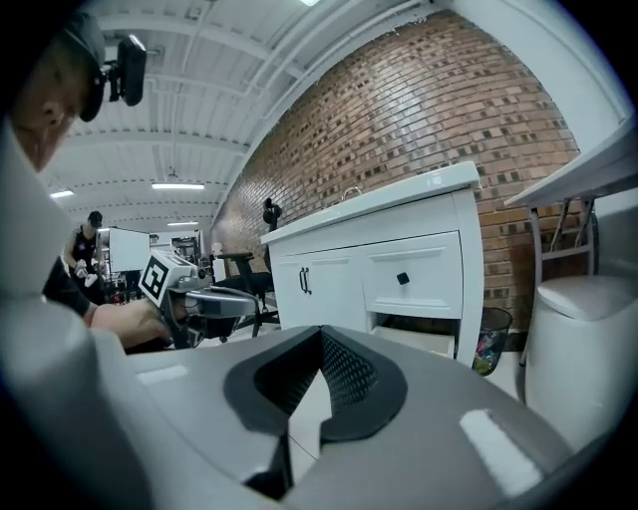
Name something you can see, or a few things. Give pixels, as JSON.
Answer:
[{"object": "bin", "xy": [487, 344]}]

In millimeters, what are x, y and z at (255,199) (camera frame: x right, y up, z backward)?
(-956, 792, -2059)

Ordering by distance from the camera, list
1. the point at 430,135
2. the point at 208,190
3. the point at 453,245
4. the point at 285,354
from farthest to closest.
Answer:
the point at 208,190, the point at 430,135, the point at 453,245, the point at 285,354

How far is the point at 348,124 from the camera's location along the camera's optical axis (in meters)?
0.888

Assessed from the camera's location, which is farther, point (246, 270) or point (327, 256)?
point (246, 270)

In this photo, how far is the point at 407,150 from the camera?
2.178ft

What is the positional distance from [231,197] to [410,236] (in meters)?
3.718

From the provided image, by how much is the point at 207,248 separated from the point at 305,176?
4.376m

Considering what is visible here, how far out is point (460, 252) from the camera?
0.896 ft

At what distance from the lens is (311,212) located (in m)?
1.254

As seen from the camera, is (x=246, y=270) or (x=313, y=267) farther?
(x=246, y=270)

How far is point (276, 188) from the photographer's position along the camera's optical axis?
1.616 meters

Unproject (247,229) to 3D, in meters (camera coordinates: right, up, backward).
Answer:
(-1.218, 0.396, -2.367)

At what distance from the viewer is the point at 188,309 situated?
0.555 feet

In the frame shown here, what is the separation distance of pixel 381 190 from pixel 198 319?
1.602ft

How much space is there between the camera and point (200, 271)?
0.224 m

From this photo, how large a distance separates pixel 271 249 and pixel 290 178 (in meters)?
0.896

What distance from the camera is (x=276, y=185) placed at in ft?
5.303
